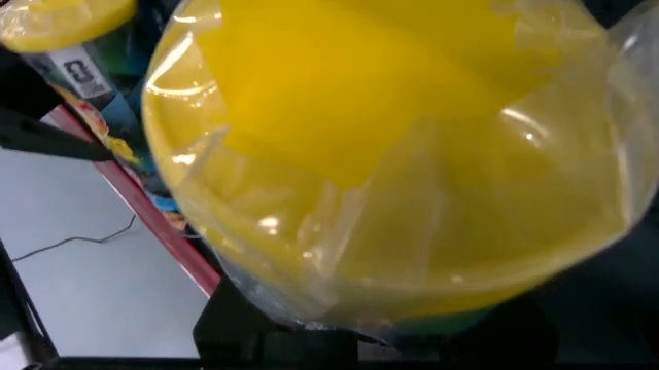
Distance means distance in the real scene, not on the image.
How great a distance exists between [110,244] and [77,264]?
0.472ft

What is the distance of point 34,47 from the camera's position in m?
0.15

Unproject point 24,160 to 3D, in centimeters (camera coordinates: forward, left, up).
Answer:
(165.9, 149.5, 13.0)

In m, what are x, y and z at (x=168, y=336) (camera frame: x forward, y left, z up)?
(1.167, 0.551, -0.520)

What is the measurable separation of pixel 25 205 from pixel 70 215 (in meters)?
0.25

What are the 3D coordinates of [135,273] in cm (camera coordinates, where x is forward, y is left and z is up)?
(130.3, 74.3, -33.7)

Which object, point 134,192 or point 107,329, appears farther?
point 107,329

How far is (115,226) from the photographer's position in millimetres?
1426

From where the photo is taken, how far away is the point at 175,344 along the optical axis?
1.15m

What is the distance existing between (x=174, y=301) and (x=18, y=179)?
1102 mm

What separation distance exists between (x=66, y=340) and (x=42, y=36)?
1473mm

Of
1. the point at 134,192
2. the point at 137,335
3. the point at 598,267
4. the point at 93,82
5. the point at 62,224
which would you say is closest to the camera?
the point at 93,82

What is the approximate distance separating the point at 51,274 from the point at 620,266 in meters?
1.75

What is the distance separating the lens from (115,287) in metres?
1.29

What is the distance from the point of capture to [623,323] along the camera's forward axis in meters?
0.25

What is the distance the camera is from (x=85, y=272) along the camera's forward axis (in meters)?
1.34

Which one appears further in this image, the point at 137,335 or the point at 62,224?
the point at 62,224

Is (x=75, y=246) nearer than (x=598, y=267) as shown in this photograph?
No

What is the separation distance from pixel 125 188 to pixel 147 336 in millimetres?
1023

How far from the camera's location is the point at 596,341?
0.25 meters

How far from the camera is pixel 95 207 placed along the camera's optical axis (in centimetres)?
148.8

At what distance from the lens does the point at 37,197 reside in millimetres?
1547

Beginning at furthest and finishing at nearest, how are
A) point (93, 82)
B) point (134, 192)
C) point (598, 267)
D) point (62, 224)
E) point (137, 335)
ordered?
point (62, 224) > point (137, 335) > point (134, 192) > point (598, 267) > point (93, 82)
